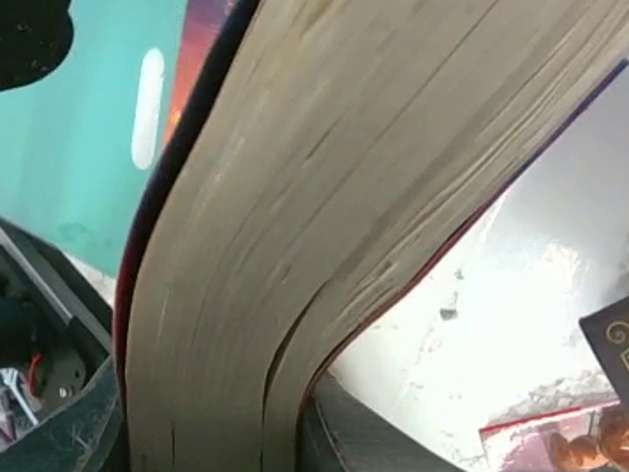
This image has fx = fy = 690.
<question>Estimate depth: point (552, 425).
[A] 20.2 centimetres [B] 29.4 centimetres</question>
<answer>B</answer>
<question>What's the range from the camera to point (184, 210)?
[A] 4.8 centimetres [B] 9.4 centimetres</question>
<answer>B</answer>
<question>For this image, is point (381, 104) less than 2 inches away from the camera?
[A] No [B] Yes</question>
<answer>A</answer>
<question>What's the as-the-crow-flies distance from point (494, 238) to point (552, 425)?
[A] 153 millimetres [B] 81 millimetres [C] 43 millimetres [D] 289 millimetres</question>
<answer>B</answer>
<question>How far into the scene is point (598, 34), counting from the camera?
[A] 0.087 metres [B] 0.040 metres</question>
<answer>A</answer>
